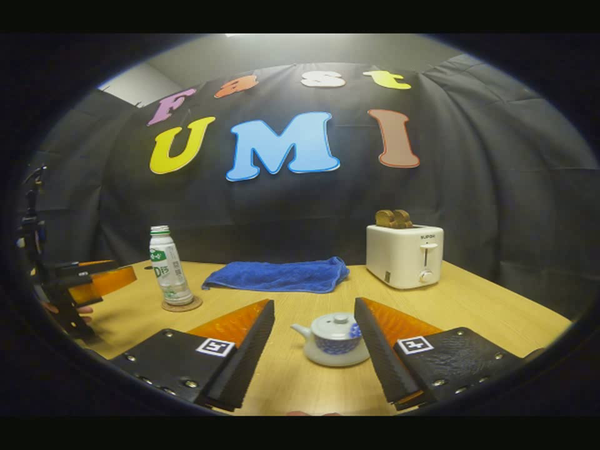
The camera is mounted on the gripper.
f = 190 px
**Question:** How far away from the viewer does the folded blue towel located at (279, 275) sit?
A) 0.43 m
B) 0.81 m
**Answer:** A

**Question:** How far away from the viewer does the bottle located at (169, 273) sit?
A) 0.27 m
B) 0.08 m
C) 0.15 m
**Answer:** A

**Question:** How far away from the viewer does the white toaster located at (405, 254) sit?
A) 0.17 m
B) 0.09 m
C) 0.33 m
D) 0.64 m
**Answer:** C

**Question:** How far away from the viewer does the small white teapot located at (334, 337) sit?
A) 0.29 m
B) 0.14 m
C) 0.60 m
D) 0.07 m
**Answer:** B

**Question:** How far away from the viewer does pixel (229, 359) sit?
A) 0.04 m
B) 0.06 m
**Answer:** B

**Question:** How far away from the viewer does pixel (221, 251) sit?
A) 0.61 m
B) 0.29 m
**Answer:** A

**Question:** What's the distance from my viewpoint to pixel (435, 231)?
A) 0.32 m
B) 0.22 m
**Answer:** A

